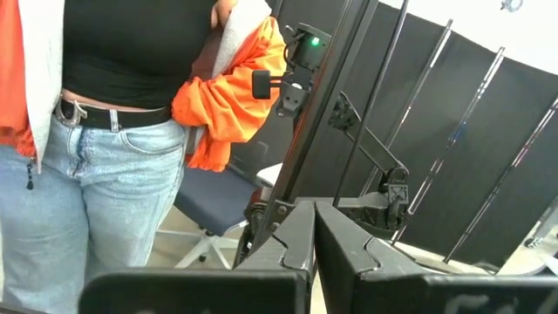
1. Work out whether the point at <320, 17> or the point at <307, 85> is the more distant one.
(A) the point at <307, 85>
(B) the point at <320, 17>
(B)
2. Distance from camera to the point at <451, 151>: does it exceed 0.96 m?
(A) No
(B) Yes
(B)
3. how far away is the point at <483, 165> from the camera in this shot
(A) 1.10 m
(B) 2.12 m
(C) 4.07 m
(B)
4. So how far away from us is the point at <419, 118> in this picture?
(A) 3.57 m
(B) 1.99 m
(B)
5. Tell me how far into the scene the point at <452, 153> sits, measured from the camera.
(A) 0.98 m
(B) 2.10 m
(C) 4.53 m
(B)
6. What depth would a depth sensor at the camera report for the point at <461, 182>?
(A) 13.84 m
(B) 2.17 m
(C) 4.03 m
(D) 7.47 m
(B)
